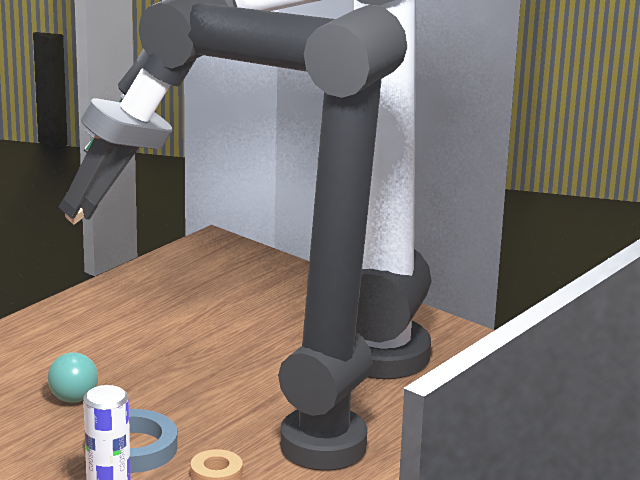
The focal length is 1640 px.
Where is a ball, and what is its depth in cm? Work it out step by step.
Location: (72, 377)
Endpoints: (54, 394), (90, 359)
Size in pixels = sqrt((90 - 54)**2 + (394 - 359)**2) = 50 px
Actual size ~ 6.5 cm
Distance from the camera = focal length * actual size / size in pixels = 1640 * 6.5 / 50 = 213.2 cm
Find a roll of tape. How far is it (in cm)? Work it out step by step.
Location: (216, 461)
Endpoints: (191, 464), (241, 464)
Size in pixels = 241 - 191 = 50 px
Actual size ~ 6.2 cm
Distance from the camera = focal length * actual size / size in pixels = 1640 * 6.2 / 50 = 203.4 cm
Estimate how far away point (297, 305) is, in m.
2.461
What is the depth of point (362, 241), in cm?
195.3
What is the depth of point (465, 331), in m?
2.400
